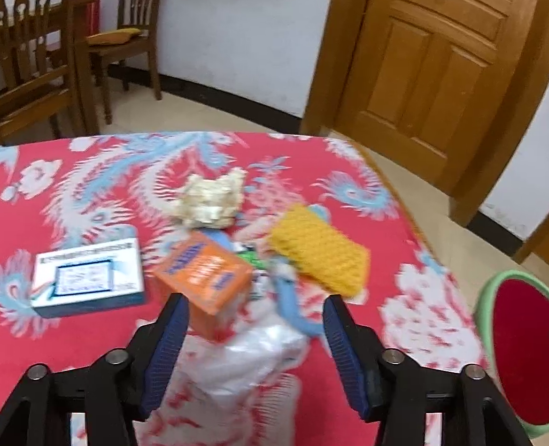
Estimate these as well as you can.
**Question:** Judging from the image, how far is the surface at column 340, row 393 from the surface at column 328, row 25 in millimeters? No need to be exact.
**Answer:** about 1300 mm

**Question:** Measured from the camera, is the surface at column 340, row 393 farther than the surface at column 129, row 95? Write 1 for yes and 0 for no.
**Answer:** 0

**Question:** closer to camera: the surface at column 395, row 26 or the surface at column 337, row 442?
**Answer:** the surface at column 337, row 442

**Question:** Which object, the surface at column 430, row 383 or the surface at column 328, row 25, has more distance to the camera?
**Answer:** the surface at column 328, row 25

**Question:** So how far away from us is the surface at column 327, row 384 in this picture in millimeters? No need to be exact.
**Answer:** about 174 mm

